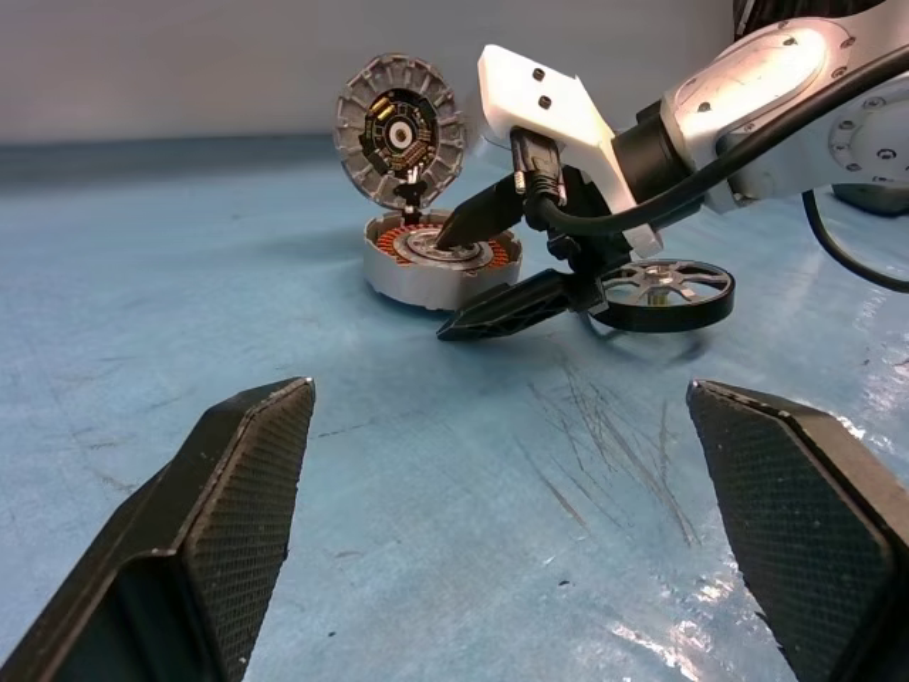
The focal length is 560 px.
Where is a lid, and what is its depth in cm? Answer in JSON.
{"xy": [399, 124], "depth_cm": 35.0}
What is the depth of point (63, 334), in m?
0.257
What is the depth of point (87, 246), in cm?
33.2
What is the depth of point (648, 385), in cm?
28.2
